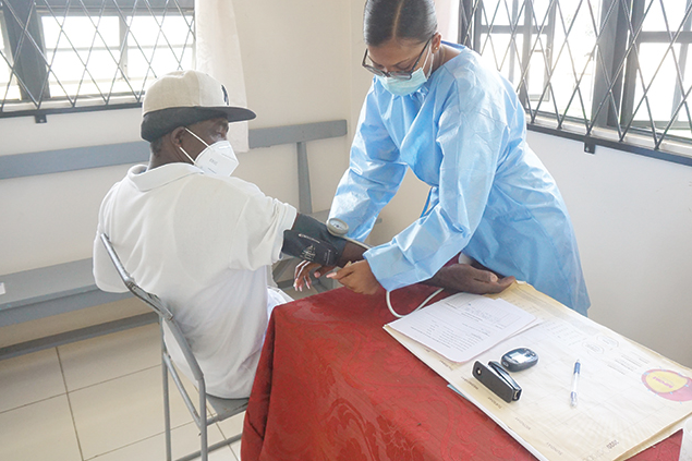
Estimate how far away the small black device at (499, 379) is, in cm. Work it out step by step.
Opposite edges: (475, 362), (520, 398)
Real size across the view ≈ 9.8 cm
Apparent size = √((520 - 475)² + (398 - 362)²) = 58 px
Focal length ≈ 540 px
Distance = focal length × real size / apparent size = 540 × 9.8 / 58 = 91.2 cm
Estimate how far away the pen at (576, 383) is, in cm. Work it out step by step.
Opposite edges: (577, 360), (572, 407)
Real size across the view ≈ 8.2 cm
Apparent size = √((577 - 572)² + (407 - 360)²) = 47 px
Distance = focal length × real size / apparent size = 540 × 8.2 / 47 = 94.2 cm
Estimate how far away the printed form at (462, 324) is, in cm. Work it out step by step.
Opposite edges: (387, 327), (538, 322)
Real size across the view ≈ 31.2 cm
Apparent size = √((538 - 387)² + (327 - 322)²) = 151 px
Distance = focal length × real size / apparent size = 540 × 31.2 / 151 = 111.6 cm
